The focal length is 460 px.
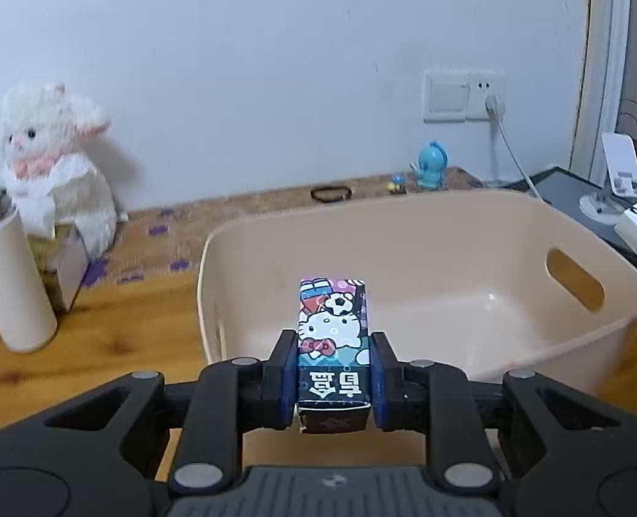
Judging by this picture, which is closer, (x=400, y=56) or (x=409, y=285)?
(x=409, y=285)

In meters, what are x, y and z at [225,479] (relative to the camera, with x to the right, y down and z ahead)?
(-0.014, 0.033, 0.062)

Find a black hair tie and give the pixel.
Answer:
[331,194]

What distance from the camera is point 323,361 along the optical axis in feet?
0.459

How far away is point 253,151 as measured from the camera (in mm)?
696

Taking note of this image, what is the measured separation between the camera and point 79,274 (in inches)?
19.84

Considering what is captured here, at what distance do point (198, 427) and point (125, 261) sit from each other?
525mm

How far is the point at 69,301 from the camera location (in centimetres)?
46.5

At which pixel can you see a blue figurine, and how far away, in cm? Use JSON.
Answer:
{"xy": [431, 166], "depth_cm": 71.0}

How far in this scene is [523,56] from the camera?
753mm

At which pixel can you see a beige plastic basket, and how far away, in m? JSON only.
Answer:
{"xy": [605, 348], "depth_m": 0.250}

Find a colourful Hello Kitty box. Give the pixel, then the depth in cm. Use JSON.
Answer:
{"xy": [334, 329], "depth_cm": 15.0}

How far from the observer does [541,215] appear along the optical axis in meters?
0.394

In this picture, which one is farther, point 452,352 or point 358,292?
point 452,352

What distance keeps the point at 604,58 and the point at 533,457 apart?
1022 millimetres

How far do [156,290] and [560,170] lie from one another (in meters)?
0.836

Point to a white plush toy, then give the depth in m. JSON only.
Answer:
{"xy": [51, 157], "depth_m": 0.493}

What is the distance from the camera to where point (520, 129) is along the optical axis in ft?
2.742

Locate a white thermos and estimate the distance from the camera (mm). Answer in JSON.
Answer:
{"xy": [5, 268], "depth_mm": 354}

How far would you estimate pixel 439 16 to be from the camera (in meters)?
0.668

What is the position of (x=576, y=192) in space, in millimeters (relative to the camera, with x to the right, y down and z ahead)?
(506, -125, 794)

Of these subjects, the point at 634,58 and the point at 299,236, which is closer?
the point at 299,236

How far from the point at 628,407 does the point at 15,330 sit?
57.6 cm
